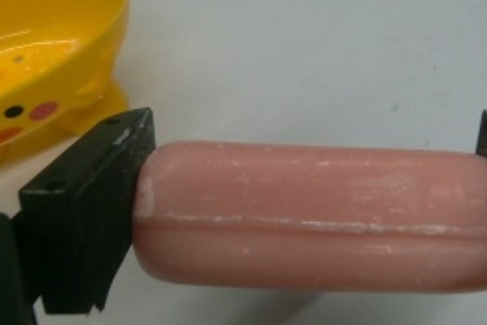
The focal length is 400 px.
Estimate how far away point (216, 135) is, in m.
0.183
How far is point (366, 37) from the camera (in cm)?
22.0
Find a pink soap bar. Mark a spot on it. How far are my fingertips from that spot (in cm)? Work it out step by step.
Where the fingertips would meet: at (309, 134), depth ≈ 11.4 cm
Pink soap bar: at (273, 216), depth ≈ 7.2 cm
Forward = object depth - fingertip depth = 7.2 - 11.4 = -4.2 cm
Right of the fingertips ≈ -1.0 cm
Down from the fingertips ≈ 1.2 cm
Total distance = √(forward² + right² + down²) = √((-4.2)² + (-1.0)² + 1.2²) = 4.5 cm
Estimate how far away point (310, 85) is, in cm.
20.1
